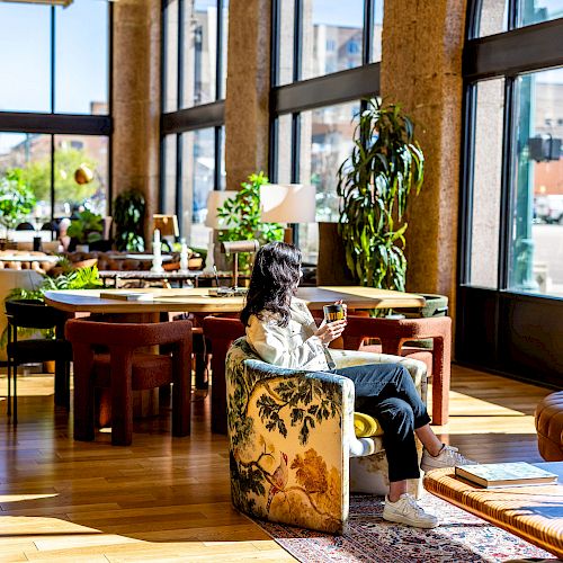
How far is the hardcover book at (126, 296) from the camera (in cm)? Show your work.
Opposite edges: (99, 295), (153, 297)
Physical size ≈ 33.0 cm
Size in pixels = √((153 − 99)² + (297 − 295)²) = 54 px
Focal length ≈ 1090 px
Depth = focal length × physical size ÷ size in pixels = 1090 × 33.0 ÷ 54 = 666.1 cm
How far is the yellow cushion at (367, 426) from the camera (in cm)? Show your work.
Opposite edges: (354, 428), (381, 428)
Physical size ≈ 11.7 cm
Size in pixels = 381 − 354 = 27 px
Depth = focal length × physical size ÷ size in pixels = 1090 × 11.7 ÷ 27 = 472.3 cm
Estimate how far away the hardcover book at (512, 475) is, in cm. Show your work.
Opposite edges: (456, 477), (552, 472)
Physical size ≈ 32.8 cm
Size in pixels = √((552 − 456)² + (477 − 472)²) = 96 px
Depth = focal length × physical size ÷ size in pixels = 1090 × 32.8 ÷ 96 = 372.4 cm
